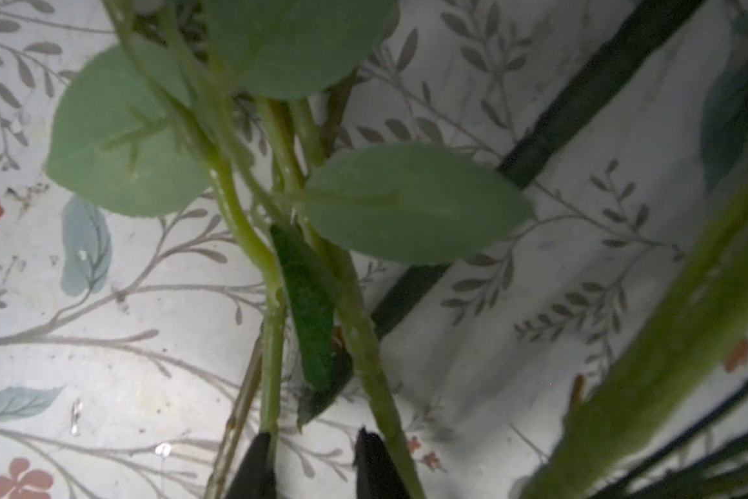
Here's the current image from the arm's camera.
Operator: If the arm must stay on the far side of the yellow-green flower stem at (658, 372) from the big green leaf at (408, 202), which side of the yellow-green flower stem at (658, 372) should it be on, right or left?
[A] left
[B] right
Robot: [B]
Operator: Should a rope on the yellow-green flower stem at (658, 372) be pulled leftwards to centre it in the frame?
[A] yes
[B] no
Robot: [A]
